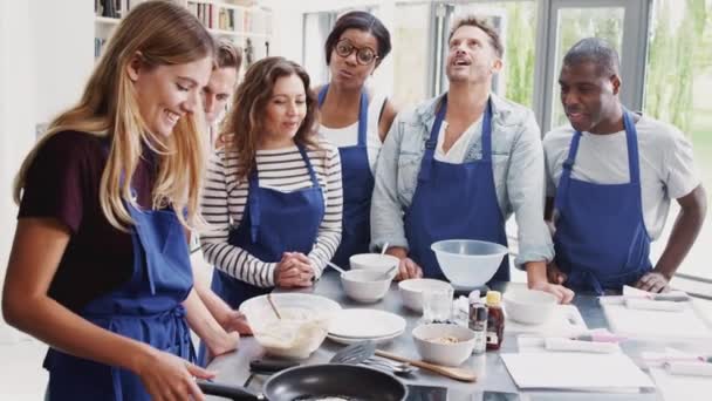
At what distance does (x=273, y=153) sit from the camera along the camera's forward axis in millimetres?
2213

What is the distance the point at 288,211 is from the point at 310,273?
195 mm

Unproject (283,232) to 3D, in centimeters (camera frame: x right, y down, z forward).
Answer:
(-21, 9, 218)

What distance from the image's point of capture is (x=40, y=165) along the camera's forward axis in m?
1.33

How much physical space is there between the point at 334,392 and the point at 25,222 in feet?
2.06

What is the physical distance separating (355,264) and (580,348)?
2.36ft

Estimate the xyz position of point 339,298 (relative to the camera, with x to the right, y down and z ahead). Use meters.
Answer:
(-0.05, 0.26, 2.03)

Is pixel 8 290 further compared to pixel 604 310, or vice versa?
pixel 604 310

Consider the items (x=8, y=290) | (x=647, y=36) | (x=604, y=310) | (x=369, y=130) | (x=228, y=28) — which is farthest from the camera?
(x=228, y=28)

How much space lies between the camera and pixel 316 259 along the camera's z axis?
2166 millimetres

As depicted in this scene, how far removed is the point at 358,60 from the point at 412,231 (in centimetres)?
61

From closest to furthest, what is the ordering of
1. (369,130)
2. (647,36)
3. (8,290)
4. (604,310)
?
(8,290), (604,310), (369,130), (647,36)

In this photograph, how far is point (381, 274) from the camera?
204 centimetres

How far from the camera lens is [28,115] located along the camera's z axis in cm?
395

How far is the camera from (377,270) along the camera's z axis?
6.93 ft

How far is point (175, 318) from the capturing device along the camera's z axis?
158cm

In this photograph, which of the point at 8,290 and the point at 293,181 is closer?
the point at 8,290

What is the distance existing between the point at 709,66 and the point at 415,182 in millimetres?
2275

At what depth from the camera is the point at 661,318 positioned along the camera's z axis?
191 centimetres

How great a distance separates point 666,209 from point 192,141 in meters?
1.45

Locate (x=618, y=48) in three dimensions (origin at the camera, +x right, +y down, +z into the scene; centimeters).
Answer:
(140, -81, 399)

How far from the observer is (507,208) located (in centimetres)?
231

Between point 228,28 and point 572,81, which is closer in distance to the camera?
point 572,81
